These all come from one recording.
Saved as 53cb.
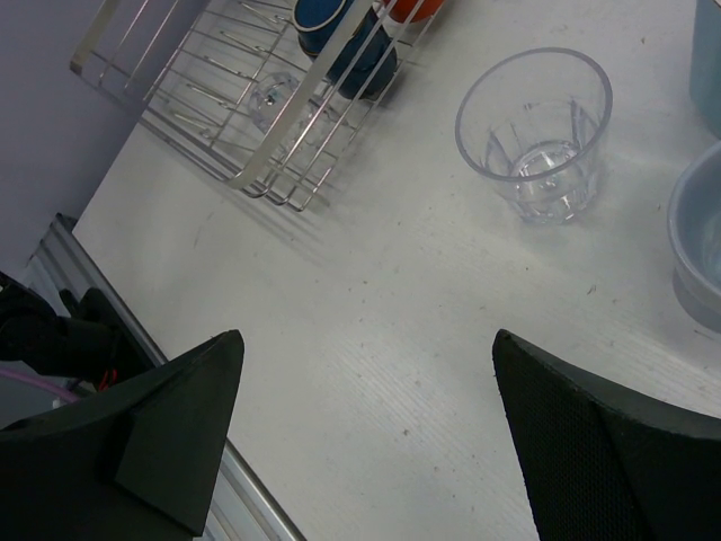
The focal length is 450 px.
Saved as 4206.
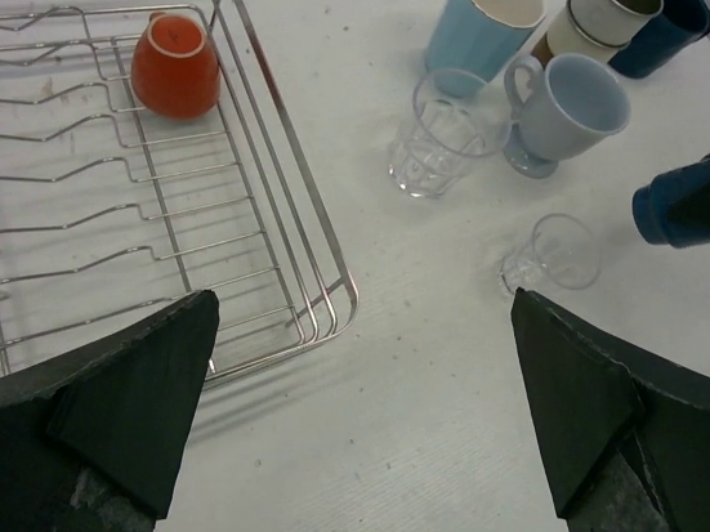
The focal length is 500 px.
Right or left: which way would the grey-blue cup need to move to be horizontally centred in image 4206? left
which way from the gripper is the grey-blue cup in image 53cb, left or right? right
